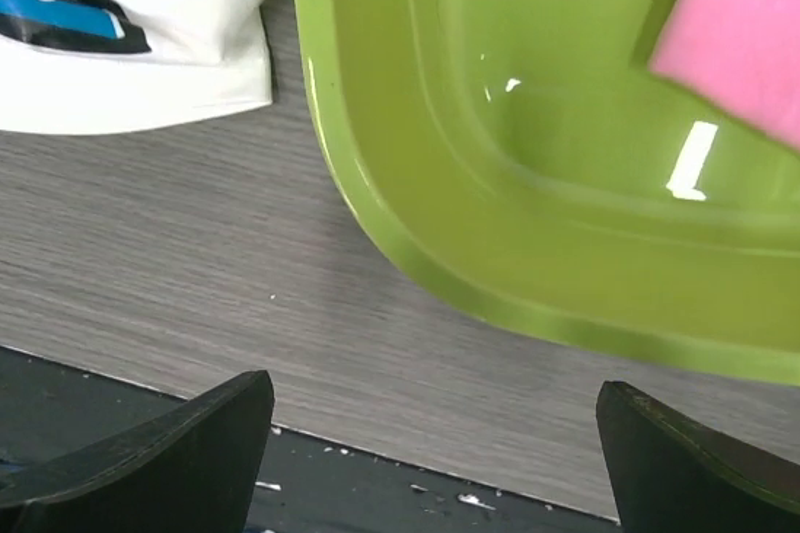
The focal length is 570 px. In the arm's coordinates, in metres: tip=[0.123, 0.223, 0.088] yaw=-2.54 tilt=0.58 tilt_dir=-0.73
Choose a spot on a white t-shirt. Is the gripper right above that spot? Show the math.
White t-shirt: at (76, 54)
Going straight down, the gripper lands at: (465, 314)
Offset right in the picture ~ -0.116 m
Offset up in the picture ~ 0.089 m
Picture right, in the arm's axes = (cos(yaw), sin(yaw)) = (cos(-2.54), sin(-2.54)) = (-0.824, -0.566)
Picture up, in the arm's axes = (-sin(yaw), cos(yaw)) = (0.566, -0.824)
Move = offset right * picture right + offset up * picture up = -0.116 * (-0.824, -0.566) + 0.089 * (0.566, -0.824) = (0.146, -0.008) m
Target = tip + move = (0.123, 0.223) + (0.146, -0.008) = (0.269, 0.215) m
Distance to move = sqrt(0.146**2 + (-0.008)**2) = 0.146 m
Lined up (within 0.02 m)? 0.146 >= 0.02, so no
